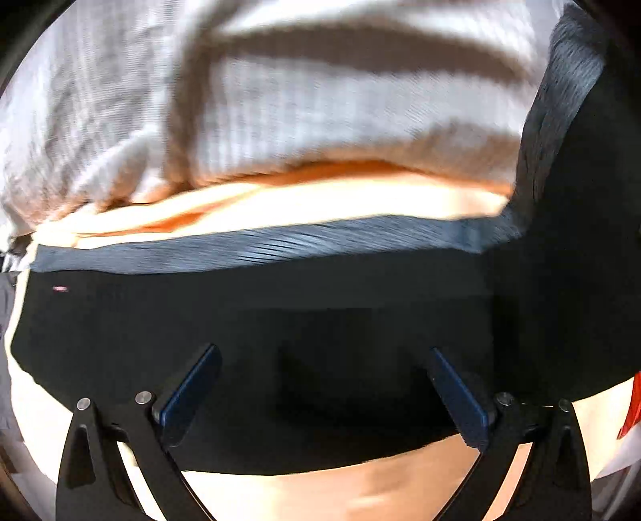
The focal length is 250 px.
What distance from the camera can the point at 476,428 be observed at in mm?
58

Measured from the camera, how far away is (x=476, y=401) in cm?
6.3

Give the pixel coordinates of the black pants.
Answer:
(281,305)

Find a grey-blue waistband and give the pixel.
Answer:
(257, 245)

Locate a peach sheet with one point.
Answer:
[281, 200]

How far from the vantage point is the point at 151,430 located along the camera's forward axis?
1.92 inches

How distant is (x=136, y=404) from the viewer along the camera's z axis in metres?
0.059

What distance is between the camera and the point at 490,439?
0.047 metres

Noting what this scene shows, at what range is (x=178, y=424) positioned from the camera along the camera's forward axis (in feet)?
0.214

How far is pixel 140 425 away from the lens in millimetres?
49

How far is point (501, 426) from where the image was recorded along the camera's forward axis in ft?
0.160
